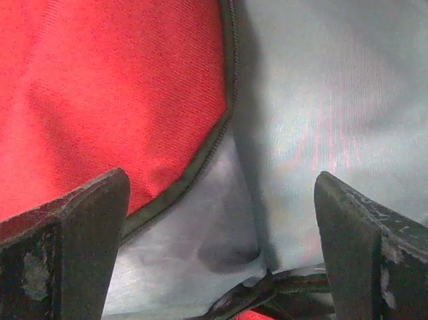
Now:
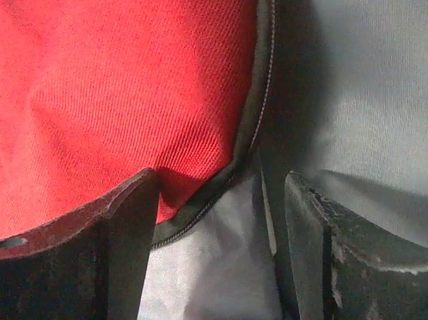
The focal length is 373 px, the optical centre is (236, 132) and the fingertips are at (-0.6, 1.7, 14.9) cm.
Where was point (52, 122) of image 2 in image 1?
[47, 110]
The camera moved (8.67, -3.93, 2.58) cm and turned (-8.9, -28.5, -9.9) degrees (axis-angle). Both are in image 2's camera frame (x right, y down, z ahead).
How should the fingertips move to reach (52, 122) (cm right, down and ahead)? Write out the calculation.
In image 1: (47, 110)
Lens distortion: small
Without the rotation = (47, 110) rotated by (8.9, 28.5, 9.9) degrees = (255, 41)
Parallax in x = 255 - 52 = 203 px
Pixels from centre = 255 - 236 = 19 px
Depth = (focal length * move right - pixels from centre * move ahead) / parallax = (373 * 8.67 - 19 * 2.58) / 203 = (3233.91 - 49.02) / 203 = 3184.89 / 203 = 15.7 cm
Right of the camera = (x - centre x) * depth / focal length = (52 - 236) * 15.7 / 373 = -7.7 cm
Down from the camera = (y - centre y) * depth / focal length = (122 - 132) * 15.7 / 373 = -0.4 cm
From the fingertips = (right, down, depth) - fingertips = (-7.7, -0.4, 15.7) - (-0.6, 1.7, 14.9) = (-7.1, -2.1, 0.8) cm
Between the fingers? no
